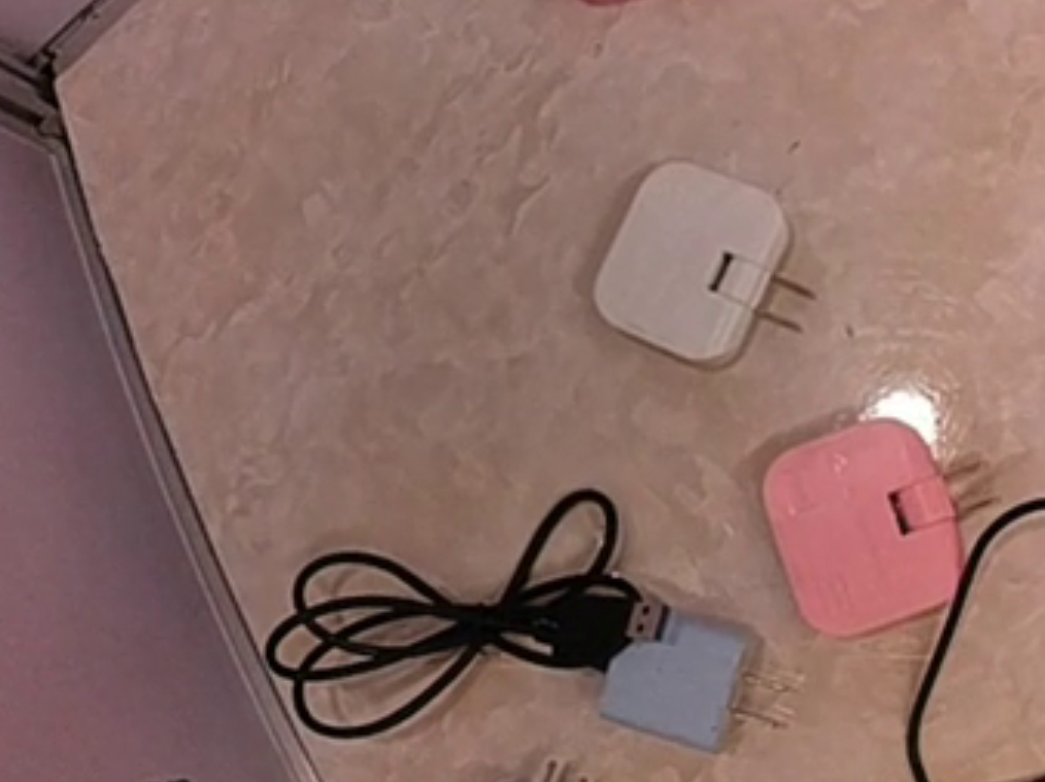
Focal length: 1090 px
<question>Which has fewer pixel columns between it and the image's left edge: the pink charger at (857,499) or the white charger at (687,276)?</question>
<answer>the white charger</answer>
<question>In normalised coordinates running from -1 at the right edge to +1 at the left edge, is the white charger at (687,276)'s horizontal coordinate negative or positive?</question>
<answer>negative</answer>
